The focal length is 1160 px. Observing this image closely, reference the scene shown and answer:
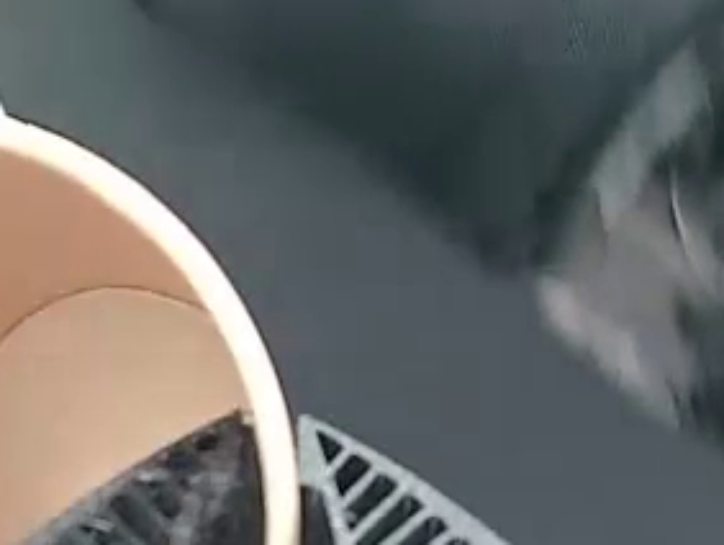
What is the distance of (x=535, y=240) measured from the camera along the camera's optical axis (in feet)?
3.08

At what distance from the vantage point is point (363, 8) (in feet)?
2.38

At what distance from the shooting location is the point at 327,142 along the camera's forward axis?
1.842 feet

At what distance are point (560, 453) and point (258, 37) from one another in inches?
14.51

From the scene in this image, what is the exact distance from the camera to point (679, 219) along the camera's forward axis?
63.90 inches

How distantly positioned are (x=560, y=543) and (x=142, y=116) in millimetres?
262

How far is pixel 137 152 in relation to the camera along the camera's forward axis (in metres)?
0.52

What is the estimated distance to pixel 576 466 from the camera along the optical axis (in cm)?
50.2

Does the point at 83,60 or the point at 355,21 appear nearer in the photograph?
the point at 83,60

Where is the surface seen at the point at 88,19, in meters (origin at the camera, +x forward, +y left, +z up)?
(0.555, 0.131, 0.121)

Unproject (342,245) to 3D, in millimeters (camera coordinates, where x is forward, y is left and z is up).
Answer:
(527, 9, 12)

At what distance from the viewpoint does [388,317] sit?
513 millimetres

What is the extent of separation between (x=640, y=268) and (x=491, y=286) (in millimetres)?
1073

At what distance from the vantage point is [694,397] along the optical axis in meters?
1.48

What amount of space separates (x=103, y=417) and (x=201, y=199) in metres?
0.32

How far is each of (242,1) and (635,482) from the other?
1.286 ft

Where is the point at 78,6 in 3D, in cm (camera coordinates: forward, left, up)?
(55.8, 13.6, 12.8)

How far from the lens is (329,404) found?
47.8cm

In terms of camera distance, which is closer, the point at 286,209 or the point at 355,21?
the point at 286,209

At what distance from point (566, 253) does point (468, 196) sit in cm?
11.8
